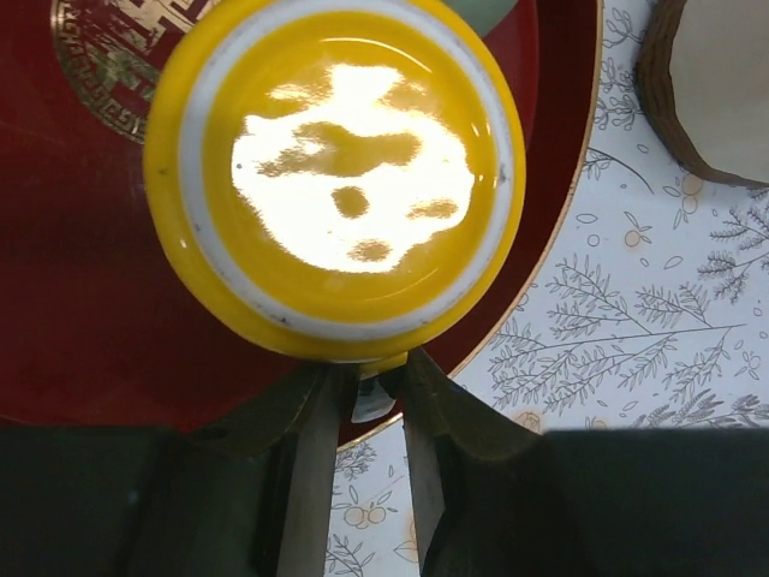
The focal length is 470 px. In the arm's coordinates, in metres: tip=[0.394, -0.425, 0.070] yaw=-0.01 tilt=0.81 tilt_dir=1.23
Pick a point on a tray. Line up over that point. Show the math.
Tray: pixel (84, 337)
Going straight down, the gripper lands at: (370, 349)
Gap right in the picture ≈ -0.091 m
Gap up in the picture ≈ 0.000 m
Picture right, in the arm's axes = (cos(yaw), sin(yaw)) = (cos(-0.01), sin(-0.01)) = (1.000, -0.010)
Picture up, in the arm's axes = (-sin(yaw), cos(yaw)) = (0.010, 1.000)
Move = gap right * picture right + gap up * picture up = -0.091 * (1.000, -0.010) + 0.000 * (0.010, 1.000) = (-0.091, 0.001) m
New position = tip + move = (0.394, -0.425) + (-0.091, 0.001) = (0.303, -0.424) m
Length of the move = sqrt((-0.091)^2 + 0.001^2) = 0.091 m
Lined up to begin with (within 0.02 m)? 0.091 >= 0.02, so no
